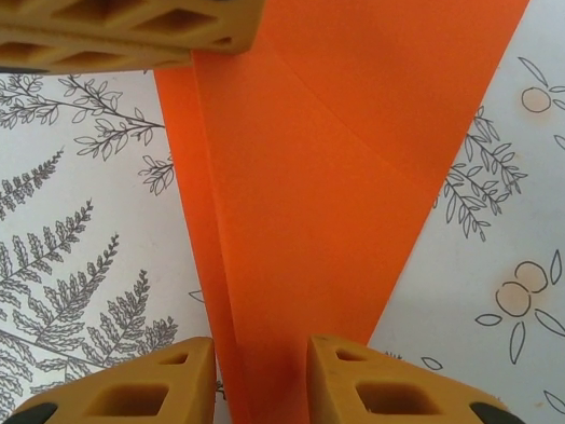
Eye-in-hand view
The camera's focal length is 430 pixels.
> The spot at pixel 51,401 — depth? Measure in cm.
6.4 cm
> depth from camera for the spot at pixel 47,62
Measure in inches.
2.5 in
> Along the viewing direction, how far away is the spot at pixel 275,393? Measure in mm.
107 mm
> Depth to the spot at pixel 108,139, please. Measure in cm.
12.2 cm
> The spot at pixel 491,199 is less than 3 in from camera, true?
no
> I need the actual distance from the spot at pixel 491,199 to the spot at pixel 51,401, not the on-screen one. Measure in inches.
4.6 in
